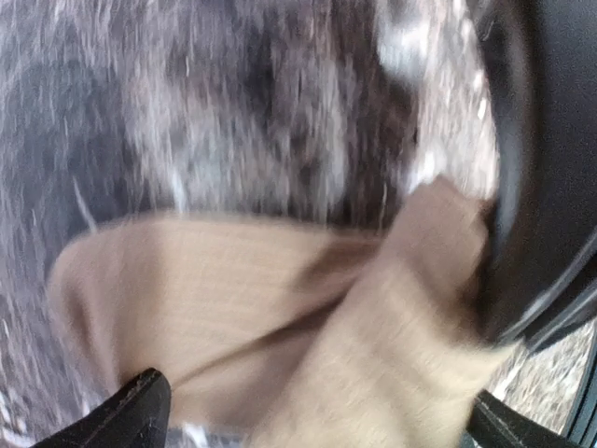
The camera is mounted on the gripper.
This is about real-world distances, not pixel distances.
> Based on this photo, what's the distance between the spot at (192,128) and the spot at (414,415)?
100 mm
> What's the camera depth reading for the spot at (372,109)?
94 mm
> Range to the spot at (236,410)?
95 mm
> Along the viewing direction, how far away is the spot at (243,291)?
92 mm
> Need depth of the spot at (414,415) from the camera.
68 mm
> What's the range from the camera to the spot at (192,128)?
89 mm
> Judging from the image, how far is the spot at (243,291) from the spot at (372,109)?
68 mm
> how far is the spot at (236,410) from the spot at (31,84) in real life
135 mm
